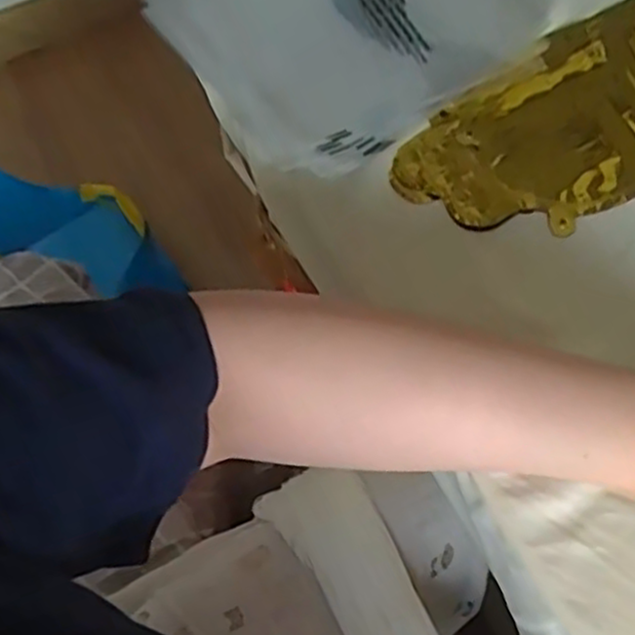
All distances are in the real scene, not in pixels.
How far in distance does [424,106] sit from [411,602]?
1.131 ft

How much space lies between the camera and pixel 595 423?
319 millimetres

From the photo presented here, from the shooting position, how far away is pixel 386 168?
1.684ft

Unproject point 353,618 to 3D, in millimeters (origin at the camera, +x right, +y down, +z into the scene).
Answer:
(25, 221, 529)

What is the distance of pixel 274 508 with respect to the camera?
0.620 meters

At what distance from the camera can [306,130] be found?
534mm

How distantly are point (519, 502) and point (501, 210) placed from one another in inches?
7.71

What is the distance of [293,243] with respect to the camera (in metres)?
0.536

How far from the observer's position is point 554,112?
1.706 feet

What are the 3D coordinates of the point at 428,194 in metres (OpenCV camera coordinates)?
(0.073, -0.075, 0.504)

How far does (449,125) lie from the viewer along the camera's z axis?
528 mm

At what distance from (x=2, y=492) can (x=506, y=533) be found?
0.232m

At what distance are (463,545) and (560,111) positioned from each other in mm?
334

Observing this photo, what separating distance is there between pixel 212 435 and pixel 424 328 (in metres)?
0.114

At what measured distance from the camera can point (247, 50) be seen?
1.984 feet

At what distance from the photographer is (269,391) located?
0.354 m

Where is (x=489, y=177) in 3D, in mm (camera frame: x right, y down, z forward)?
(112, -87, 501)

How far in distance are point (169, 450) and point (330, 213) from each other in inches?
8.82
